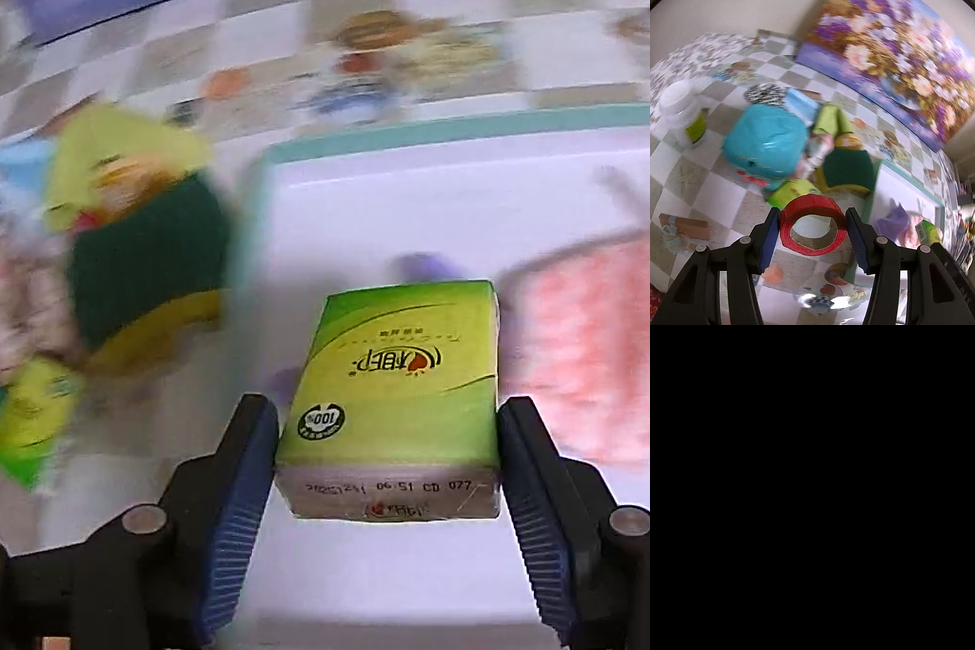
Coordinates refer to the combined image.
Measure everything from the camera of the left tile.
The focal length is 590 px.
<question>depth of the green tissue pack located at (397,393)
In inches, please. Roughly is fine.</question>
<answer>5 in</answer>
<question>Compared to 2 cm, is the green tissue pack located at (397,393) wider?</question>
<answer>yes</answer>
